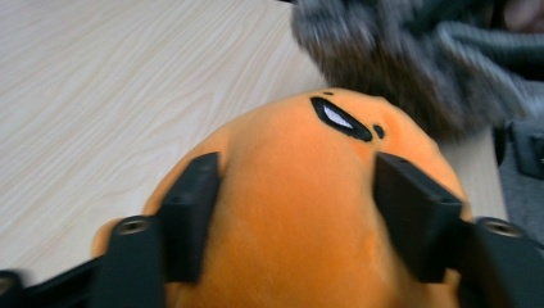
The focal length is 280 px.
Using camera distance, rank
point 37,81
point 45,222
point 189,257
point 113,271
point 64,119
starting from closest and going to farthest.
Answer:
1. point 113,271
2. point 189,257
3. point 45,222
4. point 64,119
5. point 37,81

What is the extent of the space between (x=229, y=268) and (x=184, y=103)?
19.0 cm

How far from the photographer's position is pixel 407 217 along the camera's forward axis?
0.076 meters

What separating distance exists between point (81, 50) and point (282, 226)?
0.313 metres

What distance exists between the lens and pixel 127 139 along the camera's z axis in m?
0.212

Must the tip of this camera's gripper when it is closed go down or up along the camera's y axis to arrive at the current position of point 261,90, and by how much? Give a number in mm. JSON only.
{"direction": "up", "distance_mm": 66}

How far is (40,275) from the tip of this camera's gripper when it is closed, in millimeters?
151

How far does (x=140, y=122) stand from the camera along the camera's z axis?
8.81 inches

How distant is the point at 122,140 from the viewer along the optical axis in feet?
0.694

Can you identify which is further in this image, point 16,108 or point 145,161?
point 16,108

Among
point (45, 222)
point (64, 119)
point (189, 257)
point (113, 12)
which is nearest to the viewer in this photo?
point (189, 257)

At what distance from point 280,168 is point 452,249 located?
0.053 meters

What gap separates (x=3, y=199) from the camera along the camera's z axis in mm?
177

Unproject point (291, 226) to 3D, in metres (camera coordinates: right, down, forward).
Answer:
(0.006, 0.022, 0.085)

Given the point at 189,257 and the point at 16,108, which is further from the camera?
the point at 16,108

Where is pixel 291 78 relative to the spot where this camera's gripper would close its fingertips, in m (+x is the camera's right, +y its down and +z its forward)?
(0.009, -0.080, 0.154)

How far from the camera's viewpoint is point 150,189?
18.5 centimetres

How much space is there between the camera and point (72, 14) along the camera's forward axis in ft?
1.098

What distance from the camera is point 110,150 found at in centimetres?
20.5

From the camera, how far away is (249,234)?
8.3 cm

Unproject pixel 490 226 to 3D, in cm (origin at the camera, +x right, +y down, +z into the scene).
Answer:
(5.0, 1.6, 6.3)

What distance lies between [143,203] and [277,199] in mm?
124

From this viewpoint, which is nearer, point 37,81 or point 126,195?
point 126,195

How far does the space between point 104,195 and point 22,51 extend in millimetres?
219

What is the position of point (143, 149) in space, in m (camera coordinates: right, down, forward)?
(-0.096, -0.004, 0.206)

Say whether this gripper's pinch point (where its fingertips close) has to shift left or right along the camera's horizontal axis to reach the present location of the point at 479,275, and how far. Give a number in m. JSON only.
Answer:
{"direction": "right", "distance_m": 0.032}

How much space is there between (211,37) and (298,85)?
4.86 inches
